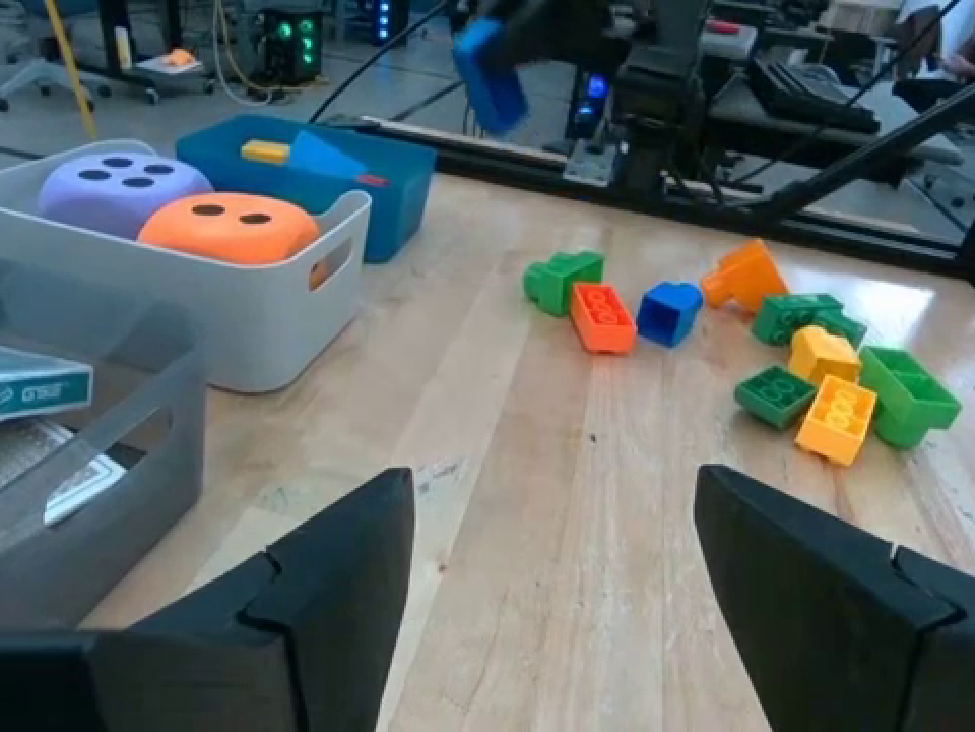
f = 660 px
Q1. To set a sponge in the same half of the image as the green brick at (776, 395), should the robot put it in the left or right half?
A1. Right.

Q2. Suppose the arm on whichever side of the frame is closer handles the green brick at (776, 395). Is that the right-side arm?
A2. Yes.

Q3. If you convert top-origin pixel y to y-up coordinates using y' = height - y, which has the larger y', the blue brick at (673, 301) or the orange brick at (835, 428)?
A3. The blue brick.

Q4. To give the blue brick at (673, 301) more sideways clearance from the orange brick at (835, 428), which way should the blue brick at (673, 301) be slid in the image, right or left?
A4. Left.

